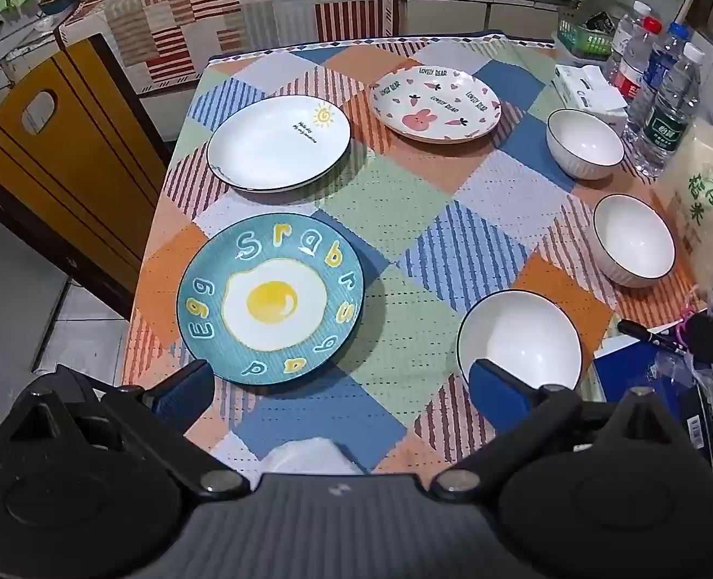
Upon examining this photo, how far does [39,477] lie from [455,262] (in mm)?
427

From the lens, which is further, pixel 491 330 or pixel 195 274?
pixel 195 274

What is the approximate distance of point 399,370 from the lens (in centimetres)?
38.2

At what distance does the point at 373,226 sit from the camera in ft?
1.534

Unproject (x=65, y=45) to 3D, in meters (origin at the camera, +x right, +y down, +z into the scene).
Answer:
(-1.153, -0.964, 1.080)

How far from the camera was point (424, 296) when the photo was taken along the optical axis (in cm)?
42.0

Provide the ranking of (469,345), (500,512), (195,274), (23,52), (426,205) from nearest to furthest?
(500,512), (469,345), (195,274), (426,205), (23,52)

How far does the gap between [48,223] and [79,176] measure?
0.419 ft

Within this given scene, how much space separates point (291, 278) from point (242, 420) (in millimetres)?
156

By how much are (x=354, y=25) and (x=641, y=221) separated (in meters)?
1.276

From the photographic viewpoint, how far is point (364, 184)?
501 millimetres

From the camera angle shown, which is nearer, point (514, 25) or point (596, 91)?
point (596, 91)

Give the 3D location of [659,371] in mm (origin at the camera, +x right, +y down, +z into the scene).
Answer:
(338, 95, 352)

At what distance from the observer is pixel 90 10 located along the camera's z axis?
104.2 cm

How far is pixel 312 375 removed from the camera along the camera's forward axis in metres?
0.382

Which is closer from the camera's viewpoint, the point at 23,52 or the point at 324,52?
the point at 324,52

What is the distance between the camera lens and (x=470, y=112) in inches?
21.92

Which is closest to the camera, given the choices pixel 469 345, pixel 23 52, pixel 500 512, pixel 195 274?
pixel 500 512

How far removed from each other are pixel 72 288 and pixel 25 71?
39.79 inches

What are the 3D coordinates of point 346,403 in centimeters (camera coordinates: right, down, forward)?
(-0.9, 10.6, 36.8)

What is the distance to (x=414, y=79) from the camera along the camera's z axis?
1.929ft

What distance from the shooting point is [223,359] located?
0.375m

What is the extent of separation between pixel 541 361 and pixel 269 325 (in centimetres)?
27.2
